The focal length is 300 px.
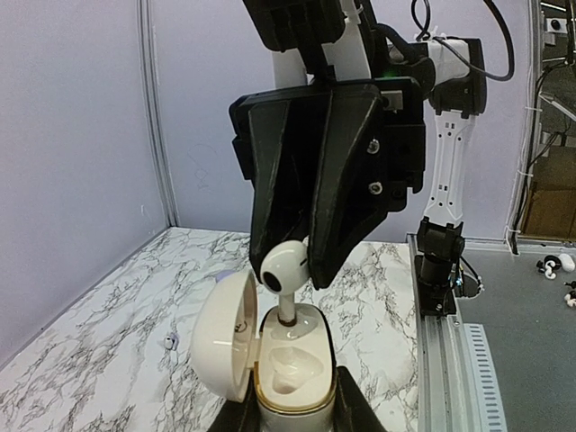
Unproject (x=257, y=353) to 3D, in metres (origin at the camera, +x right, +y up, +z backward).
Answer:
(-0.011, -0.039, -0.084)

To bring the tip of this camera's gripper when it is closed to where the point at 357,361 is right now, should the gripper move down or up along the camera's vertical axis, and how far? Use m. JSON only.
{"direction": "down", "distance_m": 0.154}

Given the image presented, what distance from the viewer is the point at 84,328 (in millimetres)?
484

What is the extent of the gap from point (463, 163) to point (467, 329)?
0.923 feet

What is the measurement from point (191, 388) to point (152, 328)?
16.5 cm

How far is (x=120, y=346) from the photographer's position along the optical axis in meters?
0.45

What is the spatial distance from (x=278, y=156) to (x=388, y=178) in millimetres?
65

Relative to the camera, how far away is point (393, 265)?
637 millimetres

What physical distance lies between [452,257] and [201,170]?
0.71m

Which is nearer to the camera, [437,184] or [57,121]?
[437,184]

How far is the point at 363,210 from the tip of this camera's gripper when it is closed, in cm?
8.0

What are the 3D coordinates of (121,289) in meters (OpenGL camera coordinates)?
(-0.392, -0.153, -0.608)

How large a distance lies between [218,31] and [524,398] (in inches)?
39.13

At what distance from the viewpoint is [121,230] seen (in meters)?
0.75

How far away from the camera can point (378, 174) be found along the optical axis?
0.14 meters

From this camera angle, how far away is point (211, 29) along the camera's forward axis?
2.218 feet

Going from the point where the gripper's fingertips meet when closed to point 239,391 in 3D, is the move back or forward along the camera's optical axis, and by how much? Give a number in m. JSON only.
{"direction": "back", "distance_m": 0.027}

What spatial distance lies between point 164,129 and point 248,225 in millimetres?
397

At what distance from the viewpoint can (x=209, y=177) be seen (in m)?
0.87

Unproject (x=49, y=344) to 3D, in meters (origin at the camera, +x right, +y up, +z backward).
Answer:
(-0.483, -0.241, -0.432)

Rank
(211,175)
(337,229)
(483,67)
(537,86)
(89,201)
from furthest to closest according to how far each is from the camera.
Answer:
1. (211,175)
2. (89,201)
3. (537,86)
4. (483,67)
5. (337,229)

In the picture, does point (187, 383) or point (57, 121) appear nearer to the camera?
point (187, 383)

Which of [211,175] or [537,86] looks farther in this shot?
[211,175]

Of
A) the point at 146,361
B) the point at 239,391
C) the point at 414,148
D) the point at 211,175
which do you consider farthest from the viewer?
the point at 211,175

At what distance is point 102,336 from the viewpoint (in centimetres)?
47.1

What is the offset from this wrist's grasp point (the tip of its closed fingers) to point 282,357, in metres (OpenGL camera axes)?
(-0.004, 0.014, 0.012)

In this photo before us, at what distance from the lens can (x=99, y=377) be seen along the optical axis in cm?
38.2
